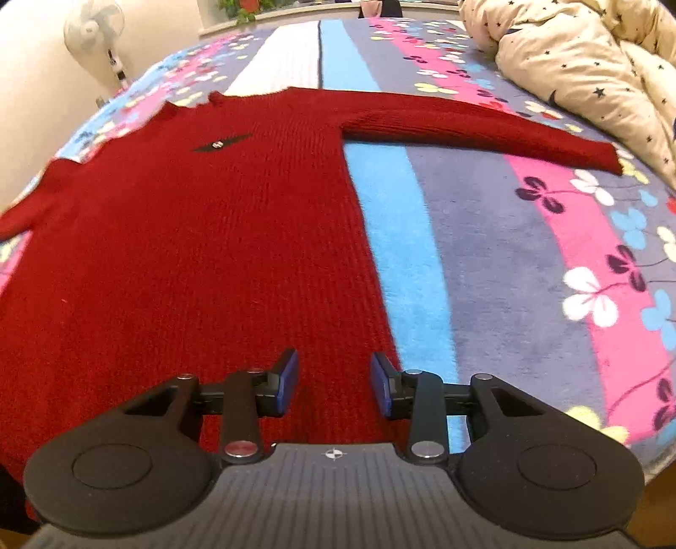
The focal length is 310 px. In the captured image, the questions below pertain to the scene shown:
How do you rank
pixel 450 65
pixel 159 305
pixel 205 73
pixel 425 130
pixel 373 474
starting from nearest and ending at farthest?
pixel 373 474 < pixel 159 305 < pixel 425 130 < pixel 450 65 < pixel 205 73

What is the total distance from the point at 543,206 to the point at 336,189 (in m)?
0.21

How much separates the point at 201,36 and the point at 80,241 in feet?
6.75

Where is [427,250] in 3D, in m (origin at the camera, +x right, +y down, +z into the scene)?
(0.074, -0.026, 0.245)

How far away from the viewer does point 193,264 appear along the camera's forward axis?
9.59 inches

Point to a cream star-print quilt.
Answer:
[592, 63]

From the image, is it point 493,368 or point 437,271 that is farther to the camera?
point 437,271

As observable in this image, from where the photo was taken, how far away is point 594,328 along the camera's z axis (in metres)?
0.19

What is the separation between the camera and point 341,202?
268mm

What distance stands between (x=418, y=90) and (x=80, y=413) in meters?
0.63

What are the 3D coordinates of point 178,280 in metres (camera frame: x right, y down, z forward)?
(-0.127, -0.002, 0.236)

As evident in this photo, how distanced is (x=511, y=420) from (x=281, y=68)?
796mm

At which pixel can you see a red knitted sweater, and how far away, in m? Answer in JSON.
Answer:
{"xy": [190, 253], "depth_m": 0.252}

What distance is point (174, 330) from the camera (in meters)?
0.21

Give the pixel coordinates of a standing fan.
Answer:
[94, 25]

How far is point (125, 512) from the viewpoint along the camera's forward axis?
3.3cm

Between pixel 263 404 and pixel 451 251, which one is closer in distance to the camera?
pixel 263 404

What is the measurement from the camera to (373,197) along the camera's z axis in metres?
0.29

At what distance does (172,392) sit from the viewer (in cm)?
8.1

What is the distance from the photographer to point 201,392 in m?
0.09
